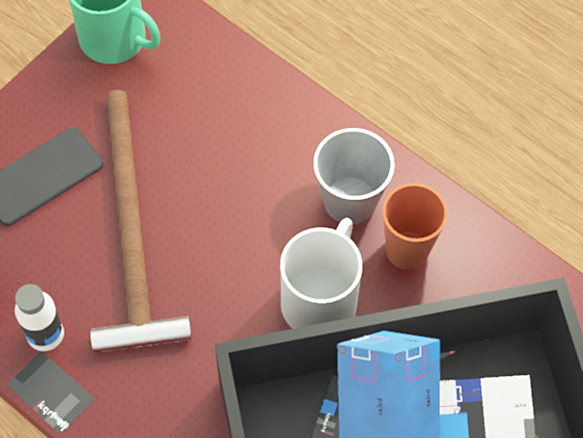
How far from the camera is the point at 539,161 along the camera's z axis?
2.550 meters

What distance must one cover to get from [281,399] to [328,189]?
24.0cm

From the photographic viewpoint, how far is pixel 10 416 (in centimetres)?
232.9

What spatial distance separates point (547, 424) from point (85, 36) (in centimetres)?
71.9

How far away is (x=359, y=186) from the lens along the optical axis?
5.353ft

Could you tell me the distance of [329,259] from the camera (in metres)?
1.556

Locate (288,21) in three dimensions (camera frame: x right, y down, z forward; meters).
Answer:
(-0.006, -0.389, 2.683)

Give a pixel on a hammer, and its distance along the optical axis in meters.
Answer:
(132, 249), 1.570 meters

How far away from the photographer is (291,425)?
1.503 metres

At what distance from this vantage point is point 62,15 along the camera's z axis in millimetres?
2687

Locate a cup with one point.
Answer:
(413,221)

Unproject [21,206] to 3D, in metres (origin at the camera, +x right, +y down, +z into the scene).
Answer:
(-0.320, -0.015, 1.612)

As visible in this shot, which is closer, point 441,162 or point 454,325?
point 454,325

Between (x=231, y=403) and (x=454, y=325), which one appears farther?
(x=454, y=325)

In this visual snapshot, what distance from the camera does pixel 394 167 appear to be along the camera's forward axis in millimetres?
1648

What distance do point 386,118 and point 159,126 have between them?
984mm

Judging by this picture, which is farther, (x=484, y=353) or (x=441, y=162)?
(x=441, y=162)

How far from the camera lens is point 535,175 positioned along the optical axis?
2.538 metres

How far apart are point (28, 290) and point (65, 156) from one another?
23.9 cm
